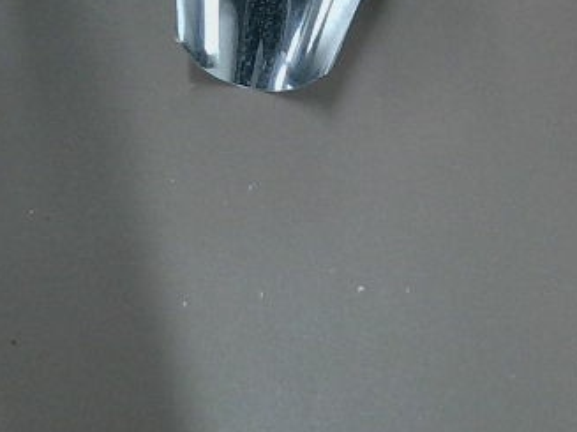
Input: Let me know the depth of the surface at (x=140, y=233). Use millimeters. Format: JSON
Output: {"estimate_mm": 374}
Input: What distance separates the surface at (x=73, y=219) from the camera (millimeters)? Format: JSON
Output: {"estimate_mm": 373}
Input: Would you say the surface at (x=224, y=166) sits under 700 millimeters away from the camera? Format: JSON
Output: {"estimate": true}
